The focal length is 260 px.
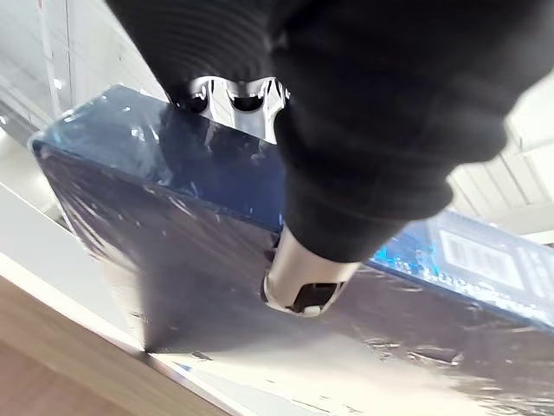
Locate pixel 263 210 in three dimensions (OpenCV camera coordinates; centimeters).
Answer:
(-0.7, -0.2, 9.1)

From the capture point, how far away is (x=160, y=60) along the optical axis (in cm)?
7.0

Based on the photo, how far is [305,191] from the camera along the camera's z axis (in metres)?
0.061

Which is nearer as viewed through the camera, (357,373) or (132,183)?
(132,183)

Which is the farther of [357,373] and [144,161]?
[357,373]

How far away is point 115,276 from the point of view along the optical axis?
0.446 ft

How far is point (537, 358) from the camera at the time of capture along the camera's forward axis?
11.4 cm

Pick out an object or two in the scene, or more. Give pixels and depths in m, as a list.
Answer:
- folder (172,226): 0.101 m

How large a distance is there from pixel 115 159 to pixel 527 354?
7.31 inches

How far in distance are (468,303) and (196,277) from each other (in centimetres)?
11.4

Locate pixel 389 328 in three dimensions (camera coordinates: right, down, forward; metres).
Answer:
(0.048, 0.052, 0.121)

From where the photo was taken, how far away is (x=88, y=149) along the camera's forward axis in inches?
3.58

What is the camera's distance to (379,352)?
13.7 centimetres

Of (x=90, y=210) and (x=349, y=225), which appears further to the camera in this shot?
(x=90, y=210)

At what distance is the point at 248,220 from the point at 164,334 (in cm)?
13.8

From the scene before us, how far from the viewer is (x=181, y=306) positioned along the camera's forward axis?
0.146 m

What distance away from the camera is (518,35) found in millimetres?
37

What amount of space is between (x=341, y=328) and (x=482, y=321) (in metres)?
0.058
